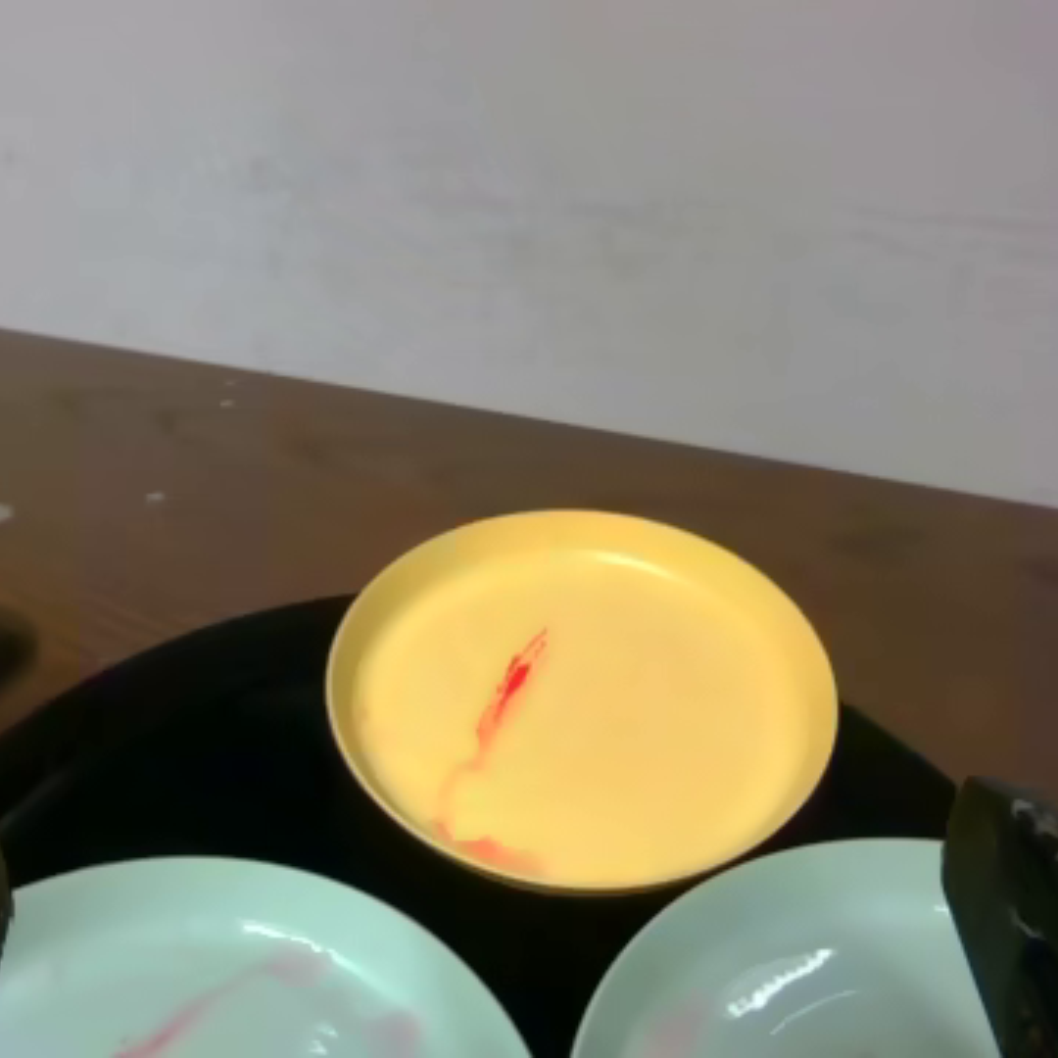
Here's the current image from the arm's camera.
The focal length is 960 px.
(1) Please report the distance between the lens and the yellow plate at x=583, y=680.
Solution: 361 mm
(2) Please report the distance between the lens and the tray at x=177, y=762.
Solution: 343 mm
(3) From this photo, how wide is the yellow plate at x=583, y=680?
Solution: 176 mm
